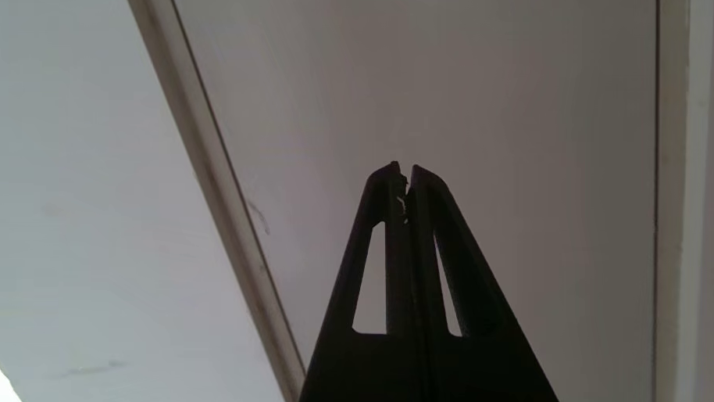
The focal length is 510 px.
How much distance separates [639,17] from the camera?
54.2 centimetres

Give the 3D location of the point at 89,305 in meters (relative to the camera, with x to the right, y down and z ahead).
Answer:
(-0.366, 0.143, 0.689)

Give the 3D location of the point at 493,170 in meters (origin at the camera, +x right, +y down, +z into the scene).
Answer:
(0.167, -0.038, 0.617)

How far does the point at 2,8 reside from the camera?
0.54m

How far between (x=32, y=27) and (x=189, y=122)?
0.19 meters

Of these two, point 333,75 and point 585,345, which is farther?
point 585,345

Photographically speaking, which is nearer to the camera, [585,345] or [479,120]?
[479,120]

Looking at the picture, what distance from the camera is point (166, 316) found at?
69.0 cm

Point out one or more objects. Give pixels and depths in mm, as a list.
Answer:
- white panel [444,73]: 577 mm

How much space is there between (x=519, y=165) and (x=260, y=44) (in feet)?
1.10

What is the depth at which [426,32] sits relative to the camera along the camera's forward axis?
1.839 ft

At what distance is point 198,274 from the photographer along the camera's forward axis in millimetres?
661

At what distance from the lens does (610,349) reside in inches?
28.17

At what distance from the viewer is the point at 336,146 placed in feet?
2.02

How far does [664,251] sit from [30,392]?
3.060 ft

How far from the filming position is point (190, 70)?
23.05 inches

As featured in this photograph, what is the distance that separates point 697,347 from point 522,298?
0.778 feet

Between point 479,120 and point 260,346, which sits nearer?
point 479,120
